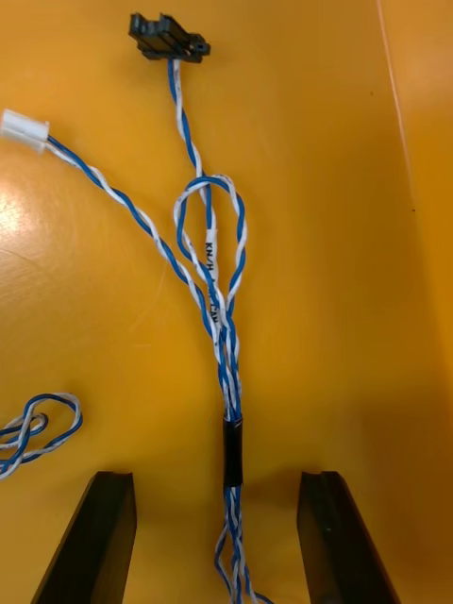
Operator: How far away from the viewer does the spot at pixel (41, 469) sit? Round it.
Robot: 10 cm
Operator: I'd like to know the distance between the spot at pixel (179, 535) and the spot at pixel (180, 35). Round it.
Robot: 12 cm
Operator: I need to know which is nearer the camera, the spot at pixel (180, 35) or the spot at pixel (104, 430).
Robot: the spot at pixel (180, 35)
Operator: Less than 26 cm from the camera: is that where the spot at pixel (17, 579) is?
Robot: yes
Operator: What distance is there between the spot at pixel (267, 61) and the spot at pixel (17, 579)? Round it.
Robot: 15 cm
